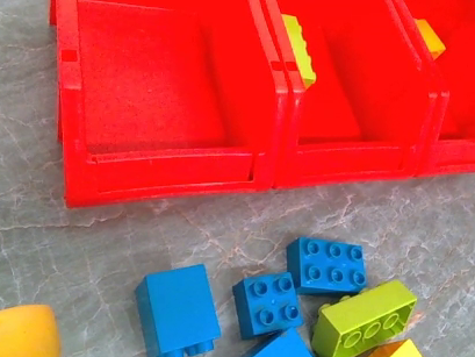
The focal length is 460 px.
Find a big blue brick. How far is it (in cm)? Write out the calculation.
Position in the image: (173, 298)
Opposite edges: (169, 271), (186, 353)
Size in the image = √((186 - 169)² + (353 - 271)²) = 84 px
Actual size ≈ 4.1 cm
Depth = focal length × actual size / size in the image = 460 × 4.1 / 84 = 22.5 cm
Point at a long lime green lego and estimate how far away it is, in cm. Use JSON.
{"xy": [353, 325], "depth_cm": 26.0}
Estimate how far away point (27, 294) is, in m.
0.231
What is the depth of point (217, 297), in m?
0.271
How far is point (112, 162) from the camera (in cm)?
23.4
